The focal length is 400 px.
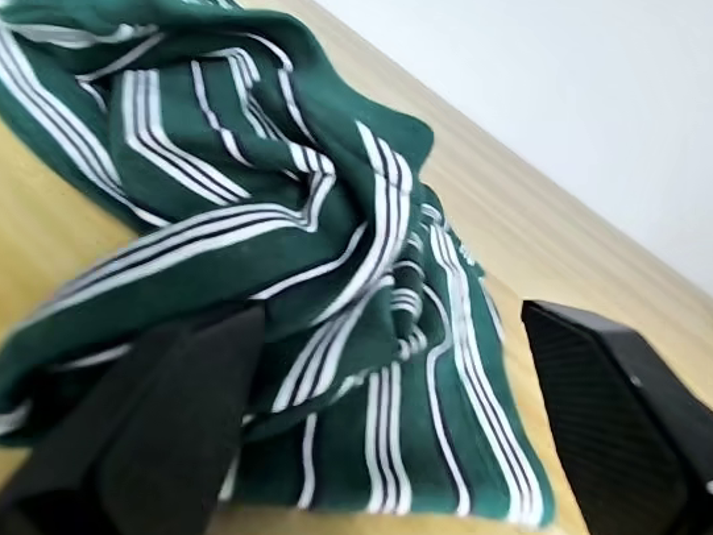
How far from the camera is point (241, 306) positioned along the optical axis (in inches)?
3.36

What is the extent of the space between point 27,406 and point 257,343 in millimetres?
46

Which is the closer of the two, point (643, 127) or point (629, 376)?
point (629, 376)

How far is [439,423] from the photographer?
14.0 centimetres

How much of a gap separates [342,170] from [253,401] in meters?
0.083

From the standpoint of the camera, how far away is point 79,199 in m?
0.139

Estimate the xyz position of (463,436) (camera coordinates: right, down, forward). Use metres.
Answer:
(0.038, 0.060, 0.142)

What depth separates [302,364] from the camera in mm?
106

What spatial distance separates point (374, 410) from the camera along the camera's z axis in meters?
0.128

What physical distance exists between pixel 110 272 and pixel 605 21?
0.637 m

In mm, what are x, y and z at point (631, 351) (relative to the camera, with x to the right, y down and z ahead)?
(45, 14, 66)

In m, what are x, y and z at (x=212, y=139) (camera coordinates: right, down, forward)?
(-0.053, -0.047, 0.149)

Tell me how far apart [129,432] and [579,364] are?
0.241 feet

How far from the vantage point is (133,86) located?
162 mm

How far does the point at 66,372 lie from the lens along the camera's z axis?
7.9 cm

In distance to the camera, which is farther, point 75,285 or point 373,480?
point 373,480

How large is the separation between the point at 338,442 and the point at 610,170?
1.998 ft

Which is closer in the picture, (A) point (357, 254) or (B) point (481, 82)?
(A) point (357, 254)

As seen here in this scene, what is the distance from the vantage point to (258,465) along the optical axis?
10.7 centimetres

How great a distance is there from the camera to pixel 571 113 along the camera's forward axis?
56.3 centimetres

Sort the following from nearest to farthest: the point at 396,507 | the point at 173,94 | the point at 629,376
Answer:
1. the point at 629,376
2. the point at 396,507
3. the point at 173,94

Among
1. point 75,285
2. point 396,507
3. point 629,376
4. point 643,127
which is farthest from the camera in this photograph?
point 643,127

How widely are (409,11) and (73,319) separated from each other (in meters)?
0.644
